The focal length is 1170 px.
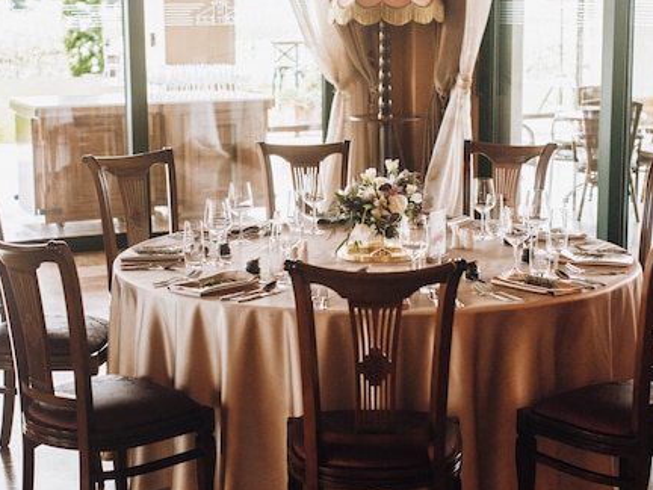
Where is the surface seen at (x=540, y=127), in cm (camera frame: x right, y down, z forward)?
(127, -70, 695)

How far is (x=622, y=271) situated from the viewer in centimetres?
376

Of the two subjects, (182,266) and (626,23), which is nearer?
(182,266)

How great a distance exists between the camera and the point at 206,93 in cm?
768

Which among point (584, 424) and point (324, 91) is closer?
point (584, 424)

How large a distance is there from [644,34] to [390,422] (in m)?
3.78

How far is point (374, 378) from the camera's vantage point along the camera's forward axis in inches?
117

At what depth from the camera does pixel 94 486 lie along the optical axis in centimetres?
329

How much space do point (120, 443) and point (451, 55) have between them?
15.2 ft

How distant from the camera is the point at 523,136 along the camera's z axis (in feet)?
23.5

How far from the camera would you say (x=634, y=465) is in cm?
317

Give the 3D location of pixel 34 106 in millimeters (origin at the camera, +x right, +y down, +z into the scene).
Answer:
(-1867, -883, 7511)

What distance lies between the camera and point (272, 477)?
3452 millimetres

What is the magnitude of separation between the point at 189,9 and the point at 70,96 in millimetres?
950

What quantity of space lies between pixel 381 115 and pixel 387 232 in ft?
11.4

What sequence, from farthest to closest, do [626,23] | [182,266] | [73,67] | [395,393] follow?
[73,67] > [626,23] > [182,266] > [395,393]

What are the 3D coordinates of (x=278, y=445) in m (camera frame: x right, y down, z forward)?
(-0.14, 0.58, 3.41)

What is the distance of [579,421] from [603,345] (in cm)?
36

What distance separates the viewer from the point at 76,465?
4142mm

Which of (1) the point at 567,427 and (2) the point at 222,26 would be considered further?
(2) the point at 222,26

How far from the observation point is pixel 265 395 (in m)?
3.39

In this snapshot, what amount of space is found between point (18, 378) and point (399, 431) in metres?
1.14

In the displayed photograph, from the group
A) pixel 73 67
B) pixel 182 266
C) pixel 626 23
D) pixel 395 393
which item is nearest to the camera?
pixel 395 393
